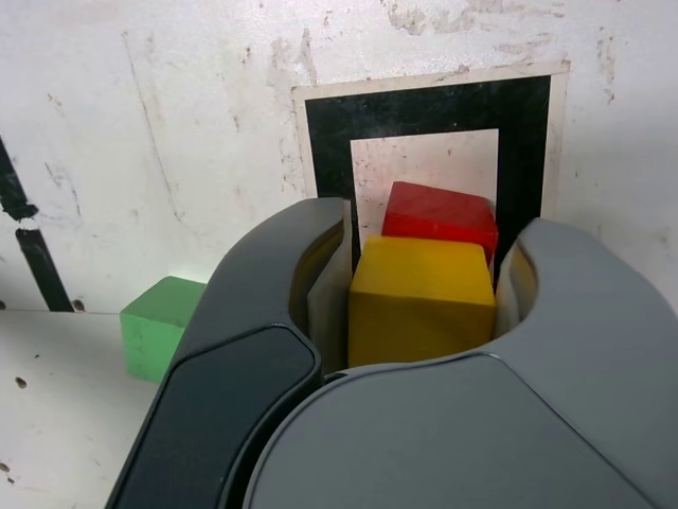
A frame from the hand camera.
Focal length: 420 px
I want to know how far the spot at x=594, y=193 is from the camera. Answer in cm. around 16.6 centimetres
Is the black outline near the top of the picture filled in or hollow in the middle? It is hollow, with a pale area showing inside the black border.
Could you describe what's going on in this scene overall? A grey robotic gripper has its two fingers on either side of a yellow block, with a red block just beyond it and a green block off to the left. They are on a scuffed, stained white surface with black markings, including a square-cornered outline behind the blocks.
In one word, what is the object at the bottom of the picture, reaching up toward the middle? Gripper
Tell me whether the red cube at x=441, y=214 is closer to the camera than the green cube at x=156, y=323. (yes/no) yes
